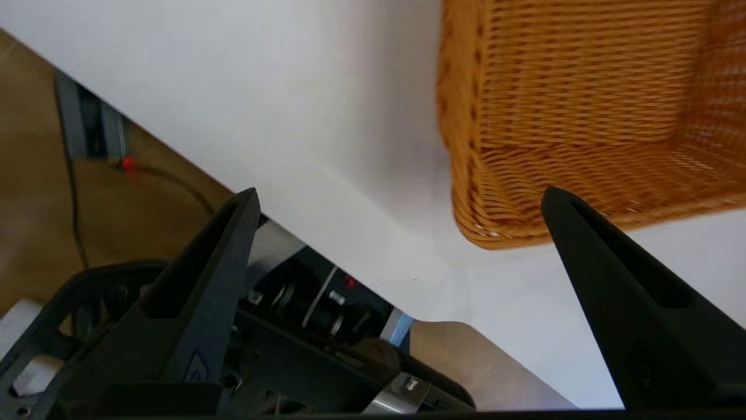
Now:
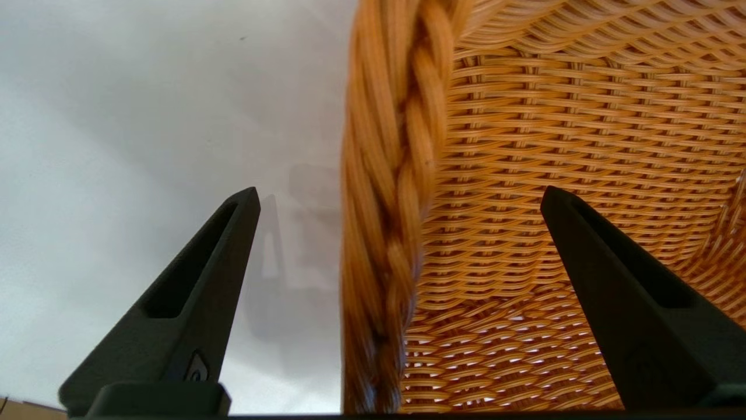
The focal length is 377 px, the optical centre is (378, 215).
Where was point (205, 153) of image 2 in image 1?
[354, 20]
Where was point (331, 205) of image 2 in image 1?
[420, 63]
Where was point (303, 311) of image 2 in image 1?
[399, 146]
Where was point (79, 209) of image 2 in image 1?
[287, 49]
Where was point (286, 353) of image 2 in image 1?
[385, 181]
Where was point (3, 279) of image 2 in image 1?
[243, 91]
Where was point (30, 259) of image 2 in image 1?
[258, 79]
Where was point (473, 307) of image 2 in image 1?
[511, 155]
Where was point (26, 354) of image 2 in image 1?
[242, 149]
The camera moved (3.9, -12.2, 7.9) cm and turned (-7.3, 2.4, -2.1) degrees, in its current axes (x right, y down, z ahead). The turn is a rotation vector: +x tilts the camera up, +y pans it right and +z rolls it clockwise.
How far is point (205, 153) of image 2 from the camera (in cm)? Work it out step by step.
Same point in image 1: (354, 20)
Lens distortion: small
With the camera's turn undone = (354, 20) rotated by (7.3, -2.4, 2.1) degrees = (344, -48)
Parallax in y = -48 - 153 = -201 px
Pixels from centre = -48 - 215 = -263 px
Depth = (focal length * move down - pixels from centre * move ahead) / parallax = (377 * (-12.2) - (-263) * 7.9) / (-201) = (-4599.4 - (-2077.7)) / (-201) = -2521.7 / (-201) = 12.5 cm
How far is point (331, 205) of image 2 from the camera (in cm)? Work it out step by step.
Same point in image 1: (420, 63)
Lens distortion: small
With the camera's turn undone = (420, 63) rotated by (7.3, -2.4, 2.1) degrees = (413, 6)
Parallax in y = 6 - 205 = -199 px
Pixels from centre = 6 - 215 = -209 px
Depth = (focal length * move down - pixels from centre * move ahead) / parallax = (377 * (-12.2) - (-209) * 7.9) / (-199) = (-4599.4 - (-1651.1)) / (-199) = -2948.3 / (-199) = 14.8 cm
